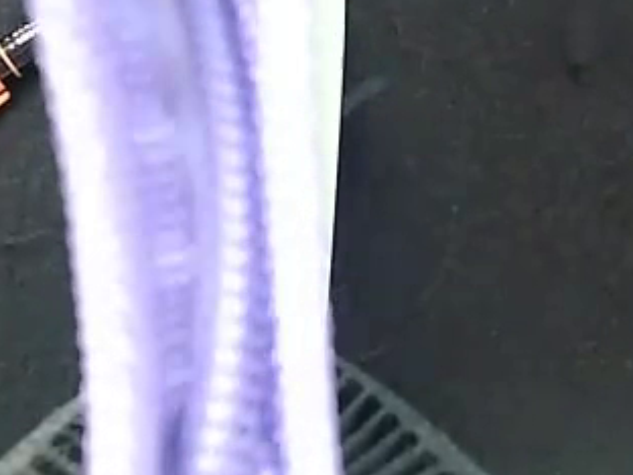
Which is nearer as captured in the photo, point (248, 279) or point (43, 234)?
point (248, 279)

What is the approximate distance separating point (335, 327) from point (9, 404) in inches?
3.60

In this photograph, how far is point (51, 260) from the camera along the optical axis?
0.814ft

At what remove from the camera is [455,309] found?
25.8 centimetres

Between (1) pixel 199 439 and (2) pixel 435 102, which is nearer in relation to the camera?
(1) pixel 199 439

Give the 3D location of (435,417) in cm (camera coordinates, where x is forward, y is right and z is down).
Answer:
(25.8, 3.3, 5.0)

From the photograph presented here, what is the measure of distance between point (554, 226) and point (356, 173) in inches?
2.27

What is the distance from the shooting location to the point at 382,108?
255 mm

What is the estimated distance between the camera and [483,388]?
259 mm

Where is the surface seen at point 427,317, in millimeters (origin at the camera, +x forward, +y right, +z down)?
(257, 31, 22)

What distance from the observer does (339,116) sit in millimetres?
254

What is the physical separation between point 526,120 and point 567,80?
0.052 ft

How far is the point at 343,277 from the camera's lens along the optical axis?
255 mm

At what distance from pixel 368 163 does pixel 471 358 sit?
0.062m

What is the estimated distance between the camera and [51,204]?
24.8 cm

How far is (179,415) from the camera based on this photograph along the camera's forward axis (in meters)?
0.100

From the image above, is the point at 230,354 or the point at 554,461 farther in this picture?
the point at 554,461

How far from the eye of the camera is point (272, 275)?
0.105m

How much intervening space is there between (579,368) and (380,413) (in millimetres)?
165

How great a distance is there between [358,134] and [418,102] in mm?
19

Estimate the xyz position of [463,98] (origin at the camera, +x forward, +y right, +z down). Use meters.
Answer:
(0.256, 0.041, -0.038)
